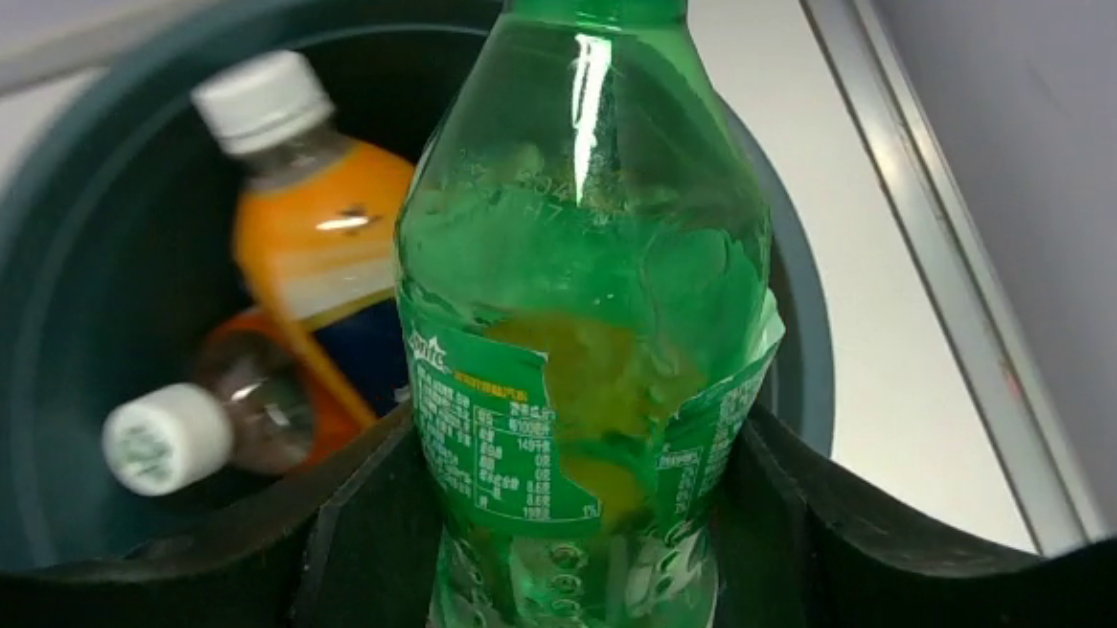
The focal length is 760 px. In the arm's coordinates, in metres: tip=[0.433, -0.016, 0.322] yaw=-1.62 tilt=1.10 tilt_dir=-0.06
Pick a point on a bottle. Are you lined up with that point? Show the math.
Bottle: pixel (587, 301)
Where the gripper would land, going straight down: (582, 400)
Error right in the image ≈ 0.002 m
Error up in the image ≈ 0.006 m
Image right, in the arm's axes = (cos(yaw), sin(yaw)) = (cos(-1.62), sin(-1.62)) = (-0.049, -0.999)
Image up, in the arm's axes = (-sin(yaw), cos(yaw)) = (0.999, -0.049)
Move = error right × image right + error up × image up = 0.002 × (-0.049, -0.999) + 0.006 × (0.999, -0.049) = (0.006, -0.002) m
Goal = tip + move = (0.433, -0.016) + (0.006, -0.002) = (0.439, -0.018) m
Length of the move = √(0.006² + (-0.002)²) = 0.006 m
Lined up (within 0.02 m)? 0.006 < 0.02, so yes
